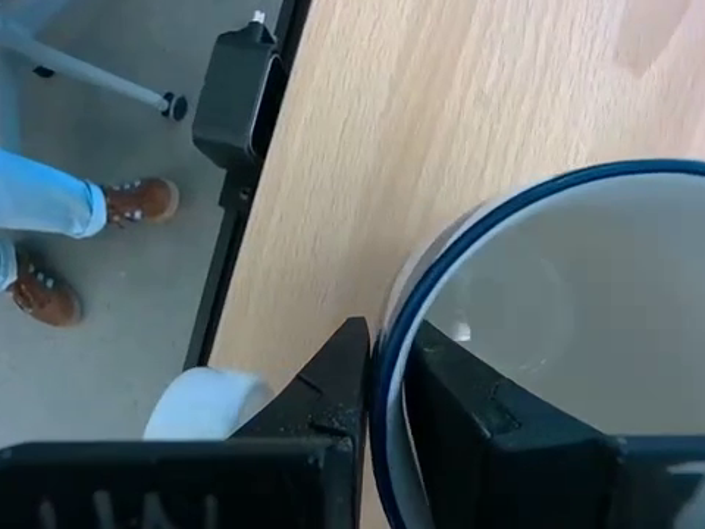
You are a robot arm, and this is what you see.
- closer to camera (the spot at pixel x=688, y=284 vs the wooden board near x=470, y=103): the spot at pixel x=688, y=284
- closer to camera (the spot at pixel x=378, y=221 vs the spot at pixel x=270, y=412): the spot at pixel x=270, y=412
- closer to camera (the spot at pixel x=21, y=131 vs the spot at pixel x=363, y=175): the spot at pixel x=363, y=175
- closer to camera (the spot at pixel x=52, y=360 vs the spot at pixel x=654, y=238): the spot at pixel x=654, y=238
- Euclidean distance the wooden board near x=470, y=103 to the spot at pixel x=378, y=221: 0.06 meters
